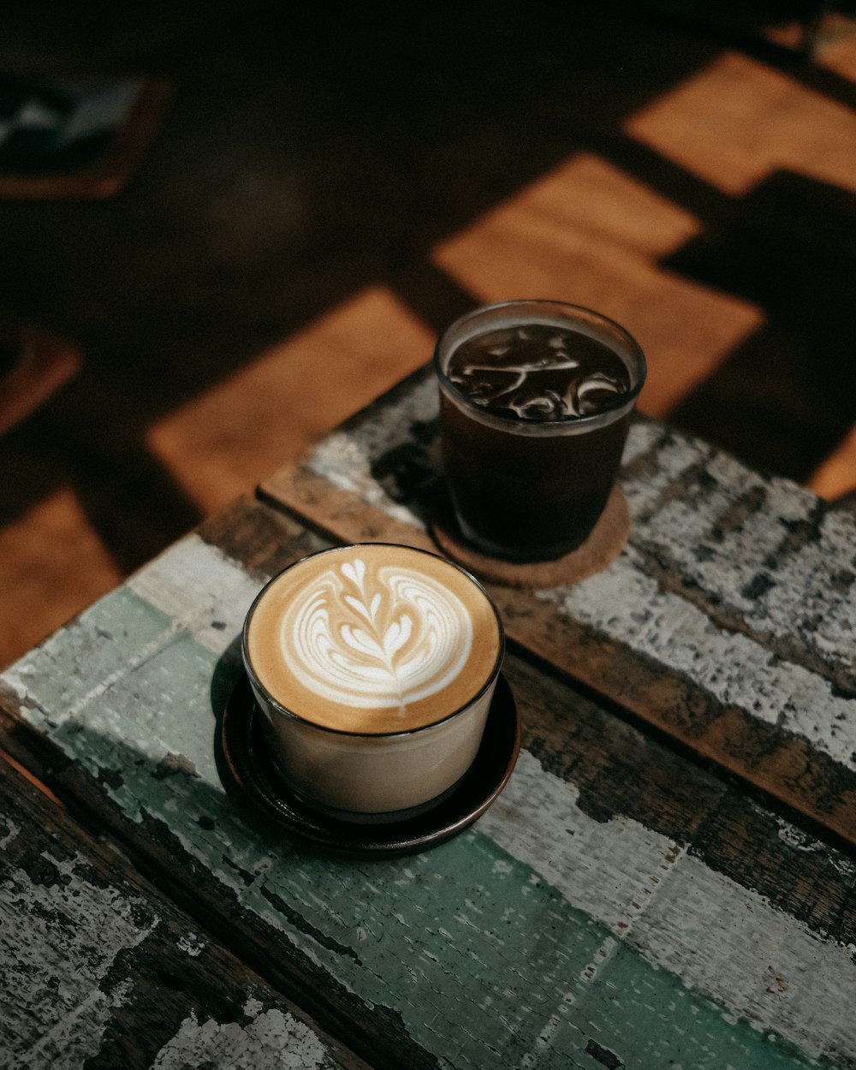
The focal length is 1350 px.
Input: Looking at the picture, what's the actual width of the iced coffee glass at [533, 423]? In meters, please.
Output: 0.080 meters
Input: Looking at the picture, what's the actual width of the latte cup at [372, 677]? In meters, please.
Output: 0.090 meters
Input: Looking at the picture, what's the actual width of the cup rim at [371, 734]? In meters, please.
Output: 0.094 meters
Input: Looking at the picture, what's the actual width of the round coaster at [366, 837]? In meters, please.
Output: 0.105 meters
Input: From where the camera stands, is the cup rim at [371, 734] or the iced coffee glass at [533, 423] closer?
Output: the cup rim
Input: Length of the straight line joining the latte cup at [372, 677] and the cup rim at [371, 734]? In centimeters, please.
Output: 3.2 centimeters
